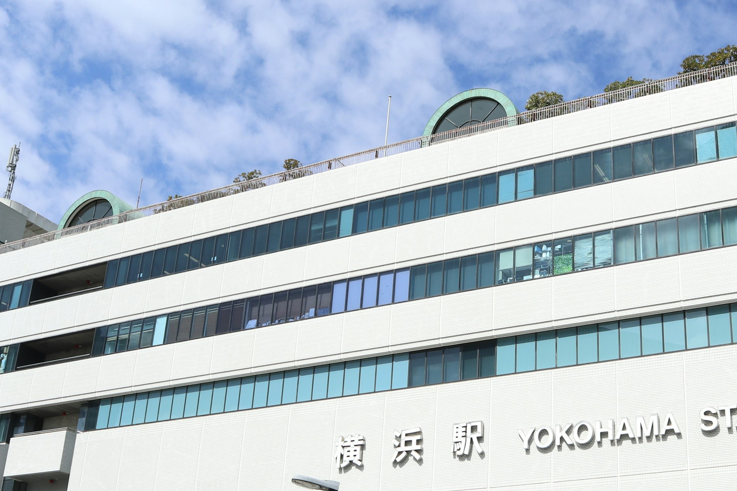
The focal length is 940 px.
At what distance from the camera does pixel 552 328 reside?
33560 millimetres

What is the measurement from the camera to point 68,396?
4588 centimetres

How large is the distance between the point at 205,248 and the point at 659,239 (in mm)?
21535

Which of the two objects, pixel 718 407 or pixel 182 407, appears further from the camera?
pixel 182 407

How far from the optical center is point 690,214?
106ft

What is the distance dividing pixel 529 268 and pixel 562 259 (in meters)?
1.31

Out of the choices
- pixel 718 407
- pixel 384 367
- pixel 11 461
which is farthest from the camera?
pixel 11 461

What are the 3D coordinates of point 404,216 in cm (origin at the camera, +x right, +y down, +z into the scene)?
(155, -116, 3923)

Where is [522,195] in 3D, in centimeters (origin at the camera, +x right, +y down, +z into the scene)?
(603, -195, 3666)

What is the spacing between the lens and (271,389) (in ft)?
130

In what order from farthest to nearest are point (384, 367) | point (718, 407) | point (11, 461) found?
point (11, 461) > point (384, 367) > point (718, 407)

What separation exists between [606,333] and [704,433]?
16.9 ft

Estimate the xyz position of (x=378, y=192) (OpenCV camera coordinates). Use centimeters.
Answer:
(49, -220, 4039)

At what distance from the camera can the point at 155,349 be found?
43.9 metres

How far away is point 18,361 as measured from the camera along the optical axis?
161 feet

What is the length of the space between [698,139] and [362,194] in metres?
14.4

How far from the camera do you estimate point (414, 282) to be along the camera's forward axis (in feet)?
123

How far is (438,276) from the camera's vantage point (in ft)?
122

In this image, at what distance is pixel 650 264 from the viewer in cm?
3231

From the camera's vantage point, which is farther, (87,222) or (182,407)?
(87,222)

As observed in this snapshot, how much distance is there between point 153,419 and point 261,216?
1022 centimetres

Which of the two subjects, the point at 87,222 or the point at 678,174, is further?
the point at 87,222

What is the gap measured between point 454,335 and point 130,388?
16510mm
